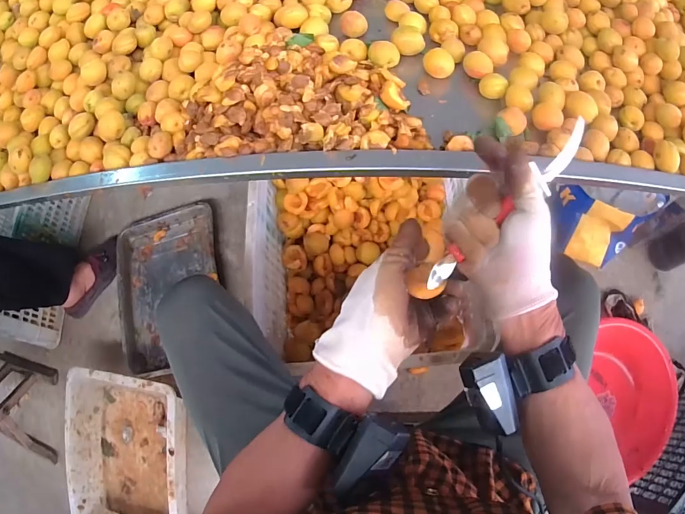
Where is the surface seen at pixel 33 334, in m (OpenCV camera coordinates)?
(-0.823, 0.193, 0.778)

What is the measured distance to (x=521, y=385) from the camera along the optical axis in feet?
0.90

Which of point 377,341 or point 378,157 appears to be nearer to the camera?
point 377,341

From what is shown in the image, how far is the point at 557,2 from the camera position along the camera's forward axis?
0.50 m

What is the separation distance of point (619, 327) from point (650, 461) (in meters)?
0.34

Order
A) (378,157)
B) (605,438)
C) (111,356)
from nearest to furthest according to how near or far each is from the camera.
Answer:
(605,438), (378,157), (111,356)

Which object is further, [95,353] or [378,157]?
[95,353]

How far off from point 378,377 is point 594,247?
2.497 feet

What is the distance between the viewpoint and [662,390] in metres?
0.63

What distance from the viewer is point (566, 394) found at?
25.3 cm

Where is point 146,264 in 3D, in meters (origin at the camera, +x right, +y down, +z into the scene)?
(-0.510, 0.015, 0.929)

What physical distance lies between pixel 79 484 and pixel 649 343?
1.39 m

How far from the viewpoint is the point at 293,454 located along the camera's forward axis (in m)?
0.27

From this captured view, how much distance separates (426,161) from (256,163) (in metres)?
0.19

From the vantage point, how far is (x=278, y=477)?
253 mm

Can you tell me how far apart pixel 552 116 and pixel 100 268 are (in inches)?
40.32

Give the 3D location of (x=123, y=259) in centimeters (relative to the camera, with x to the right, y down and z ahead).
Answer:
(-57.0, 0.2, 90.1)

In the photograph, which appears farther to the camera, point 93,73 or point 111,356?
point 111,356

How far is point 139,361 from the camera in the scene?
829 millimetres

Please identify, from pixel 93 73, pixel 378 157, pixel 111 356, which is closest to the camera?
pixel 378 157

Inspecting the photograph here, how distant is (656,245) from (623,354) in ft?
1.02

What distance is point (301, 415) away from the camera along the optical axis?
10.74 inches

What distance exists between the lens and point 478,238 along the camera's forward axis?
291mm
